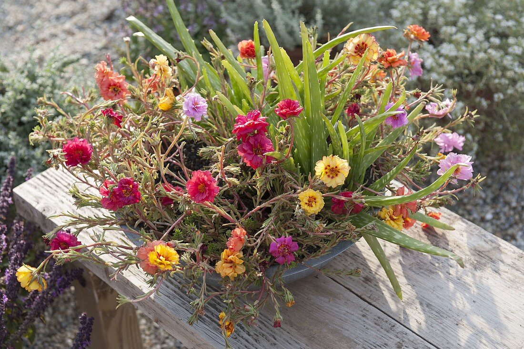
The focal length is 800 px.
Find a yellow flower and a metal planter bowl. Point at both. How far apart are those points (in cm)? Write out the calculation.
Yellow flower: pixel (332, 170), depth ≈ 114.5 cm
Metal planter bowl: pixel (272, 270), depth ≈ 121.6 cm
Difference in the image plane ≈ 17.3 cm
Depth difference = 121.6 - 114.5 = 7.1 cm
Total distance = sqrt(difference in the image plane^2 + depth difference^2) = sqrt(17.3^2 + 7.1^2) = 18.7 cm
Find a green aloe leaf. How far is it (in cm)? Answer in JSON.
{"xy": [400, 237], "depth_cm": 122.9}
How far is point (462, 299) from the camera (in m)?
1.326
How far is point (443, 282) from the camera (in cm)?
136.1
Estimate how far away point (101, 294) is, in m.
1.681
